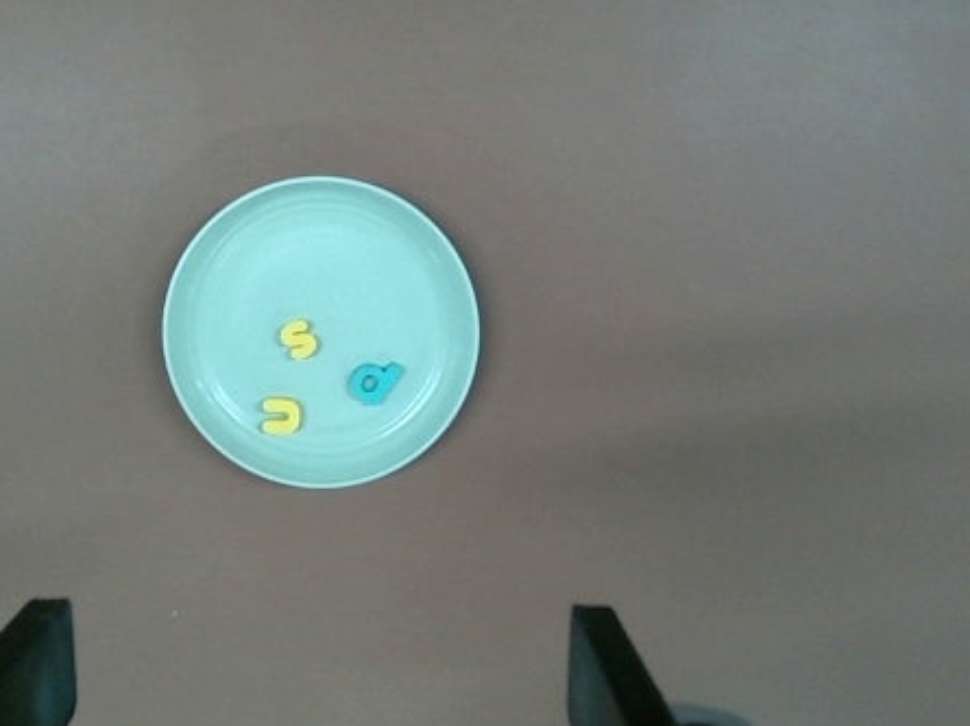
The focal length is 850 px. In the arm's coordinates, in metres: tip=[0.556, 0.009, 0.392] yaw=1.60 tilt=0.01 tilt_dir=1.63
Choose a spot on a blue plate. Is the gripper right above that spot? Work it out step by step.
Blue plate: pixel (319, 325)
Where the gripper would land: (354, 339)
Offset right in the image ≈ -0.023 m
Offset up in the image ≈ 0.010 m
Image right, in the arm's axes = (cos(yaw), sin(yaw)) = (cos(1.60), sin(1.60)) = (-0.029, 1.000)
Image up, in the arm's axes = (-sin(yaw), cos(yaw)) = (-1.000, -0.029)
Move = offset right × image right + offset up × image up = -0.023 × (-0.029, 1.000) + 0.010 × (-1.000, -0.029) = (-0.009, -0.023) m
New position = tip + move = (0.556, 0.009) + (-0.009, -0.023) = (0.547, -0.014) m
Length of the move = √((-0.009)² + (-0.023)²) = 0.025 m
Lined up (within 0.02 m)? 0.025 ≥ 0.02, so no
